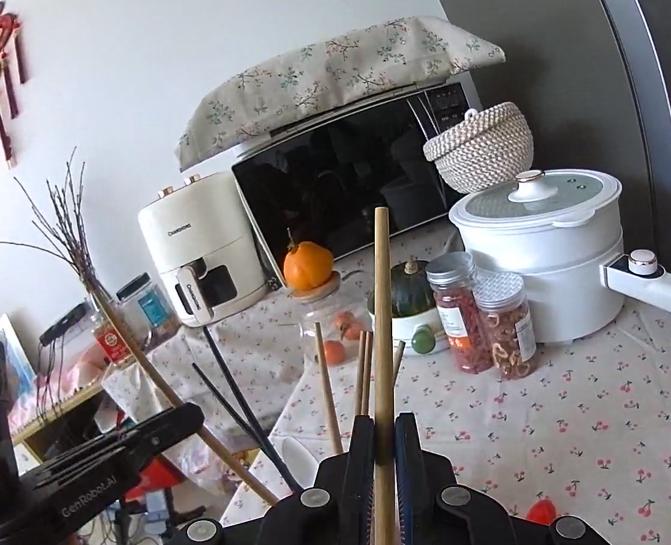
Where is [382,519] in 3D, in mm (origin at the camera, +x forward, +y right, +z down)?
(103, 14, 82)

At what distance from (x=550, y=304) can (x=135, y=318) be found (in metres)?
0.81

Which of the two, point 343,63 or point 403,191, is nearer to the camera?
point 343,63

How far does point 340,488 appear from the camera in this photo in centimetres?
7.9

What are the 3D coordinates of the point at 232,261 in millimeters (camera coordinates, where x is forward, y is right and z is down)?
(740, -212, -26)

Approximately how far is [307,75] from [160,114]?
0.53 meters

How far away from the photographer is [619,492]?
0.20 meters

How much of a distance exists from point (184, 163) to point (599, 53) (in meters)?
0.69

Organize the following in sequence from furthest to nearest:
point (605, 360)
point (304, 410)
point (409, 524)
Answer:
1. point (304, 410)
2. point (605, 360)
3. point (409, 524)

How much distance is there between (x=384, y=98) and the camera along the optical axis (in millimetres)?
606

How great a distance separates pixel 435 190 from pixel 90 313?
106.0cm

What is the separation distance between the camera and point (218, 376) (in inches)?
29.69

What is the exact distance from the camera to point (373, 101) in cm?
60.8

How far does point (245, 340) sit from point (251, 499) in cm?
39.8

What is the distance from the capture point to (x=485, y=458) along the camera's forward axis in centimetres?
31.3

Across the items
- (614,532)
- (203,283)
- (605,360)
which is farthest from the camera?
(203,283)

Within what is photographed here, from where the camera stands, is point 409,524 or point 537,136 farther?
point 537,136

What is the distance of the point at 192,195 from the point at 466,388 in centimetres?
60.6

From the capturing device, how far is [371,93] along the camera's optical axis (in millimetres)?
592

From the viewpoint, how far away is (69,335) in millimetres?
962

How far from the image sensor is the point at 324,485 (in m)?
0.08

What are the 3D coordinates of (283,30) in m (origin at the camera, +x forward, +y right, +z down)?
(0.826, -0.160, -0.649)

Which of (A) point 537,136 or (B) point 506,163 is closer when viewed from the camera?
(B) point 506,163
